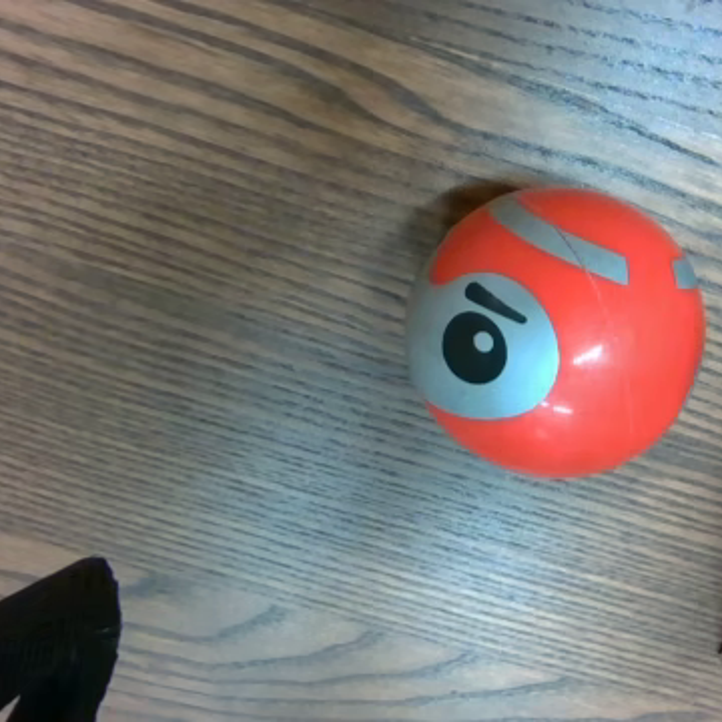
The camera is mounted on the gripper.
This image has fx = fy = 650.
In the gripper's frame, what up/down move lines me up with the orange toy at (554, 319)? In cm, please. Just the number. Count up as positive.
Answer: 3
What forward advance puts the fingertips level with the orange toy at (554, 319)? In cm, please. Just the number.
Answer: 3
